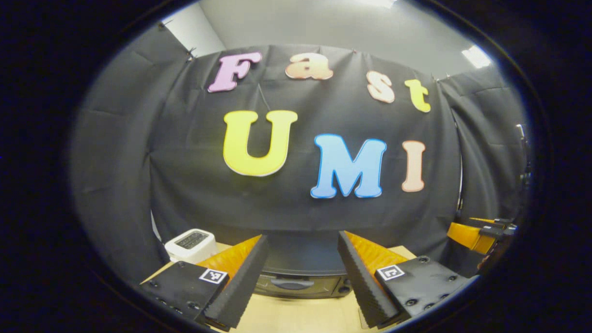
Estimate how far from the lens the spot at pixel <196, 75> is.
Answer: 70.1 cm
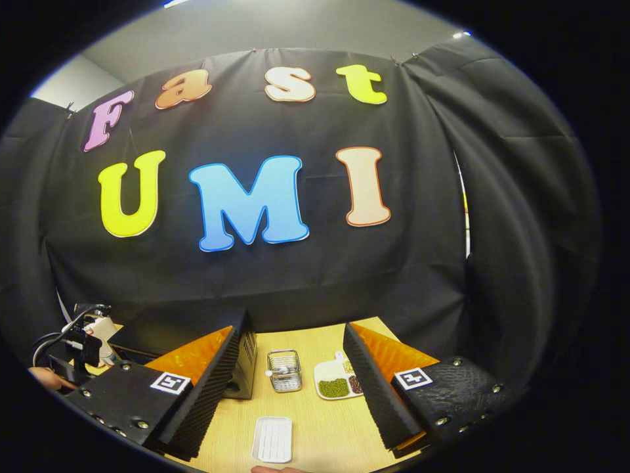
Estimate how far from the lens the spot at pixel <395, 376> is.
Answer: 7.0 cm
